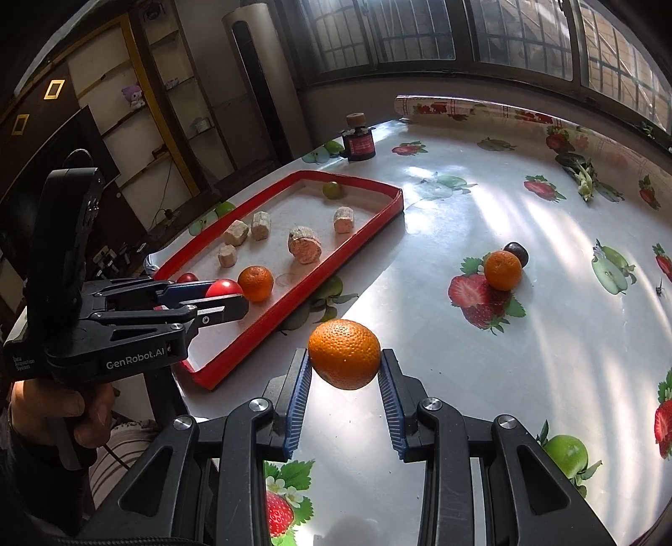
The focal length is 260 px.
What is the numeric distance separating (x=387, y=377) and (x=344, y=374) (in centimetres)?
1.9

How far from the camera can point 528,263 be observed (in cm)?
21.5

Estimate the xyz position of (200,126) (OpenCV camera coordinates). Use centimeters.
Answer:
(-108.9, -125.1, 147.6)

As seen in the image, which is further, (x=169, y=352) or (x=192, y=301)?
(x=192, y=301)

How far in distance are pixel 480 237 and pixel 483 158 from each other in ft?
0.809

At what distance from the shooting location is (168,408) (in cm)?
18.7

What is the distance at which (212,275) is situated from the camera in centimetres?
29.7

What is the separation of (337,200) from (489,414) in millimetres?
317

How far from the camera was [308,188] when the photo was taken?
15.80 inches

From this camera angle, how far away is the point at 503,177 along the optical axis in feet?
1.070

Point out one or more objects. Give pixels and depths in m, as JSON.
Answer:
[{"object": "dark plum", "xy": [517, 253], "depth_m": 0.201}, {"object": "tray", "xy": [346, 247], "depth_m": 0.245}]

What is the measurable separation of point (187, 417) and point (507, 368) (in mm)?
198

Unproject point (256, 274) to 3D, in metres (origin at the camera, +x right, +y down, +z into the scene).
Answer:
(-0.081, -0.015, 0.236)

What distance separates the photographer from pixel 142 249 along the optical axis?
1.465 metres

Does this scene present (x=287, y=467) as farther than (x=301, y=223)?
No

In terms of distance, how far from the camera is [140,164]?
1.353 metres

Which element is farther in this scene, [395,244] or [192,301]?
[395,244]

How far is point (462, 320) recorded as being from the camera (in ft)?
0.646
